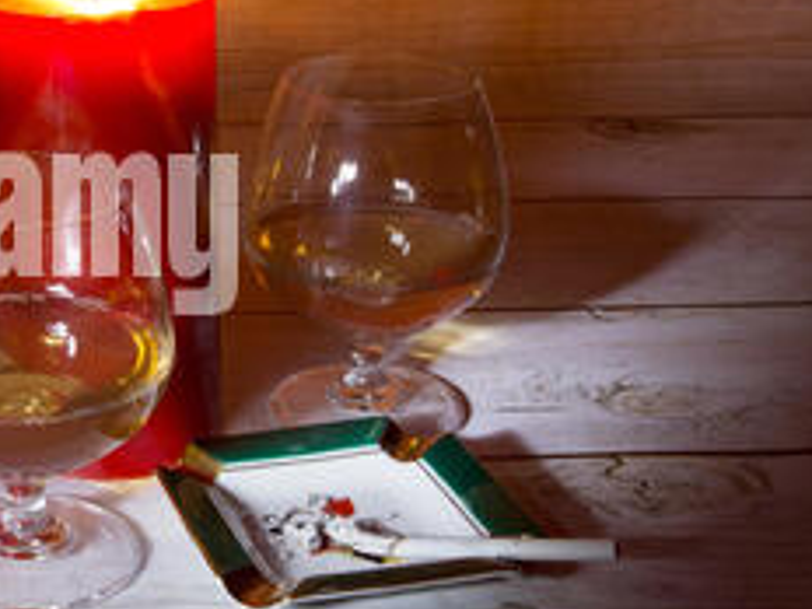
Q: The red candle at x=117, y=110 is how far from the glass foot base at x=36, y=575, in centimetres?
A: 13.4
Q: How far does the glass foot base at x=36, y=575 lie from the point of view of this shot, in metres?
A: 0.677
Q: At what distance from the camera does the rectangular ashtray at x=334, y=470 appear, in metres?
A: 0.714
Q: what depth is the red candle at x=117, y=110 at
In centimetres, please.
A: 70.3
